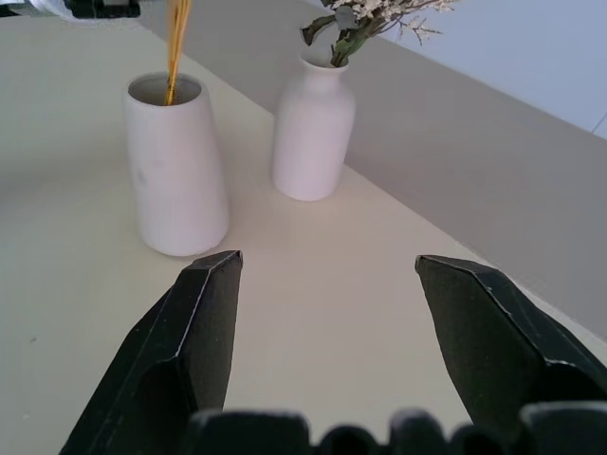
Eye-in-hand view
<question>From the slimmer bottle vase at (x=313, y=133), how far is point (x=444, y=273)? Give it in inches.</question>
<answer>approx. 10.9 in</answer>
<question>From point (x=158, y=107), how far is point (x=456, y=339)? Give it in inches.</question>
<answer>approx. 8.8 in</answer>
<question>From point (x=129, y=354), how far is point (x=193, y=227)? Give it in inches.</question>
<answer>approx. 10.0 in</answer>
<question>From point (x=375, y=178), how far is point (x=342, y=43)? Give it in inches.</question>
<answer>approx. 7.1 in</answer>
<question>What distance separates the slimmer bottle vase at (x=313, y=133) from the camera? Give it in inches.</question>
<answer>approx. 13.6 in</answer>
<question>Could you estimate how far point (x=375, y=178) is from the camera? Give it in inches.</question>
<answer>approx. 17.7 in</answer>
